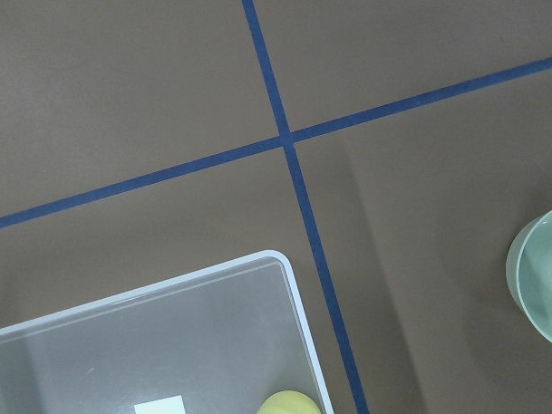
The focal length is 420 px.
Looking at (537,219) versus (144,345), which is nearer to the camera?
(537,219)

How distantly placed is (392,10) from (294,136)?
0.472 ft

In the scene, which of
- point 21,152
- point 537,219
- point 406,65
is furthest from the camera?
point 21,152

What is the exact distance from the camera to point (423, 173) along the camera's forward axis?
1.217ft

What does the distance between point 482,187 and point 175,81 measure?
0.959ft

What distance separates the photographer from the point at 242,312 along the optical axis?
1.246 feet

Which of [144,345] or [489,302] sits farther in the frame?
[144,345]

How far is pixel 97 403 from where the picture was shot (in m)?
0.387

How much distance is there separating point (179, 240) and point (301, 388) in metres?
0.171

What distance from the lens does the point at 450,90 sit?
37.2cm

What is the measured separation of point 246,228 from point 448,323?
0.195 m

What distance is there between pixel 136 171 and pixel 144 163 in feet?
0.035

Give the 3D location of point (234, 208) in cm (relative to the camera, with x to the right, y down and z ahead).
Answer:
(-3.8, 0.2, 38.4)

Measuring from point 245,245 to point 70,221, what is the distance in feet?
0.546

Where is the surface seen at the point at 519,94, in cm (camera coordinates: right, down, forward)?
(21.4, -9.9, 36.6)

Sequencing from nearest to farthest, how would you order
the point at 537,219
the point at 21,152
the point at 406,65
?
the point at 537,219
the point at 406,65
the point at 21,152

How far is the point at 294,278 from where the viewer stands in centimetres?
37.6

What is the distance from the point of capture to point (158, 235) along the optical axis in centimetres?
38.9

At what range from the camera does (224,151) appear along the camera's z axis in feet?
1.268

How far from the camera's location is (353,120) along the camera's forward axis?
378mm

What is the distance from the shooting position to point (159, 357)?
1.260 ft

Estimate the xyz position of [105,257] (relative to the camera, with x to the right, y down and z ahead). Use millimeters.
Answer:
(-158, 47, 392)
